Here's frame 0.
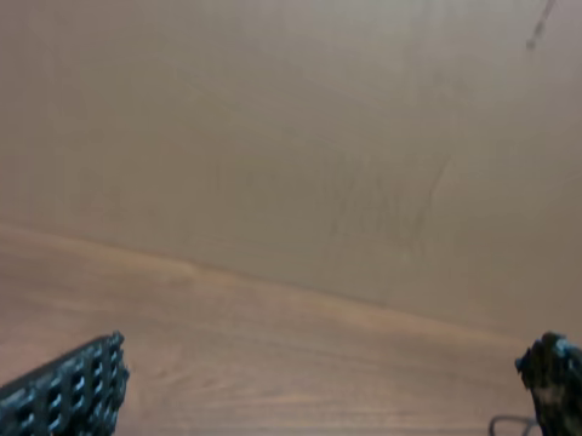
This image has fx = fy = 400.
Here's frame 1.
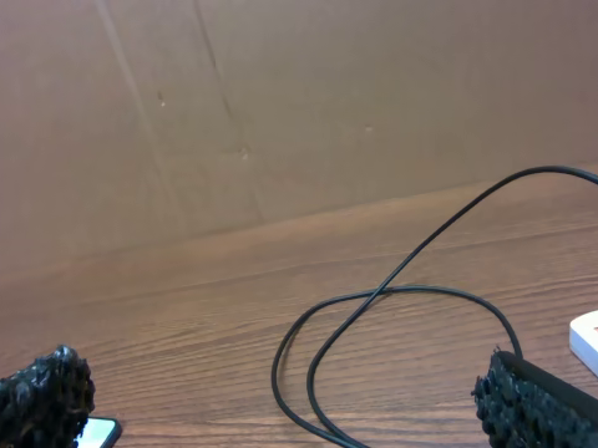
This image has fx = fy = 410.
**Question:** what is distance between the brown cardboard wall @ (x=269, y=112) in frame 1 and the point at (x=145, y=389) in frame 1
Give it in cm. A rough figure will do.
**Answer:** 40

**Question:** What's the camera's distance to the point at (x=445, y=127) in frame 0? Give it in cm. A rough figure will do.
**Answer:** 65

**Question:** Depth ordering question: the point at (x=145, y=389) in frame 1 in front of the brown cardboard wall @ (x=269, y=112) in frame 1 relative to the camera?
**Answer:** yes

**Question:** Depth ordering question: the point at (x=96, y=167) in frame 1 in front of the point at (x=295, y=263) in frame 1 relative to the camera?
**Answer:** no

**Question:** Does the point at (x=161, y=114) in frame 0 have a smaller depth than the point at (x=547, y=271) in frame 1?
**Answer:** no

